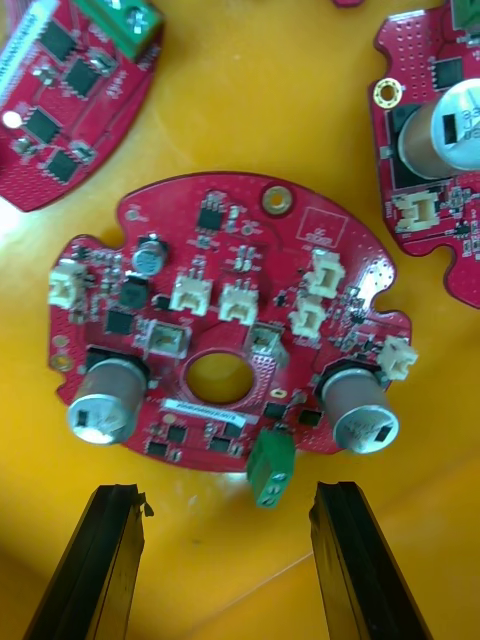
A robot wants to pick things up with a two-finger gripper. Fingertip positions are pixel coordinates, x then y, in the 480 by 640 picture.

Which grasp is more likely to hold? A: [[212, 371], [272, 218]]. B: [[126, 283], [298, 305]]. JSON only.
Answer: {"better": "A", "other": "blocked"}

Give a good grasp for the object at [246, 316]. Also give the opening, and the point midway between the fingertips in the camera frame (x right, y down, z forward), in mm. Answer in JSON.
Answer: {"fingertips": [[201, 345], [226, 238]], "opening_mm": 29, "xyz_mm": [-4, -3, 92]}

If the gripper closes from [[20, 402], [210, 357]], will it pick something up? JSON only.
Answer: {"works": true}

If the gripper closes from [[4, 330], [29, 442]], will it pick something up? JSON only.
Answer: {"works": false, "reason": "misses"}

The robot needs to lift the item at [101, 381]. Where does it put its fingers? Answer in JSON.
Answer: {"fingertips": [[40, 360], [185, 409]]}

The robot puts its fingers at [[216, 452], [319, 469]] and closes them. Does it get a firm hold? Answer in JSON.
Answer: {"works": true}

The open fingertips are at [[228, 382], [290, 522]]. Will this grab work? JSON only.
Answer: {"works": true}

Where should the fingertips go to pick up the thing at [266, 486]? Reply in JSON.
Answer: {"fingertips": [[216, 442], [316, 472]]}

